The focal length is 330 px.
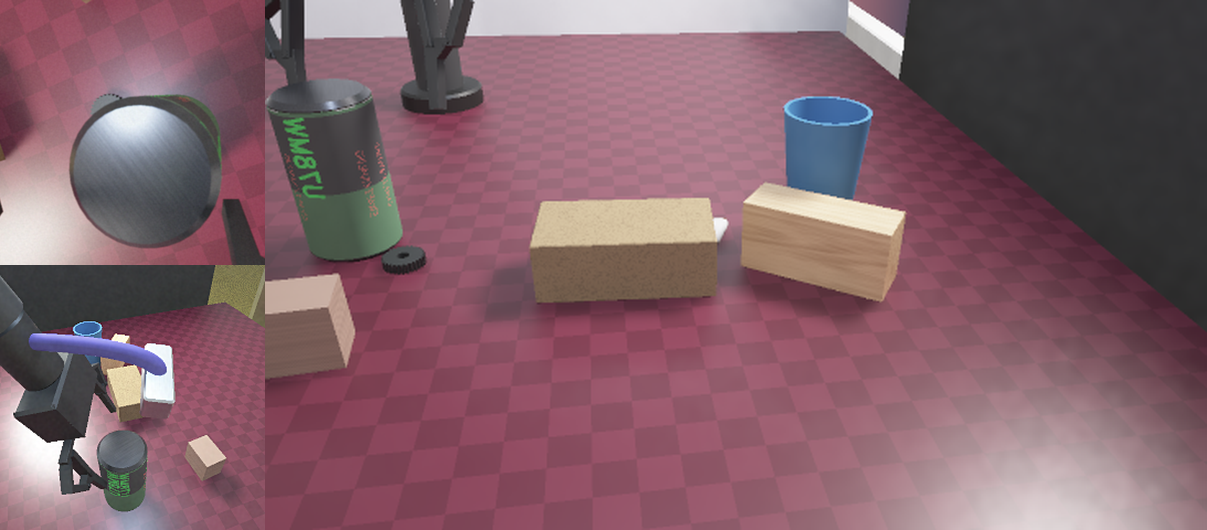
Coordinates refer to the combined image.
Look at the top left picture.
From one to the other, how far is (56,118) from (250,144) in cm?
15.6

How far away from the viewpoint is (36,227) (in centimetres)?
29.3

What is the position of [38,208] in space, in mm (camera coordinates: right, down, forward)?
(-80, 65, 290)

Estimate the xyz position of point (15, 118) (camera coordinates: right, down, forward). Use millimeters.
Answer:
(-97, -12, 285)

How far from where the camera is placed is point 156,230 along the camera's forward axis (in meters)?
0.136

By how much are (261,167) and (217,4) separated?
0.124 meters

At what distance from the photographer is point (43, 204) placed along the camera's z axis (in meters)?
0.289

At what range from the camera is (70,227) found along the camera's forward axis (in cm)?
28.5

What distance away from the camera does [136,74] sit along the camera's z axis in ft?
0.834

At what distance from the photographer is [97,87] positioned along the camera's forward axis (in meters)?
0.264

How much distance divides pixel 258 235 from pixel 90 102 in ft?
0.551

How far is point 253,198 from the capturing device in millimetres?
242

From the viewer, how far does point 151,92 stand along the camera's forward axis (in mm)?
253

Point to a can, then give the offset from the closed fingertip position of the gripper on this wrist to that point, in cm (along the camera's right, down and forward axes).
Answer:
(148, 168), offset (1.7, -2.1, -2.9)
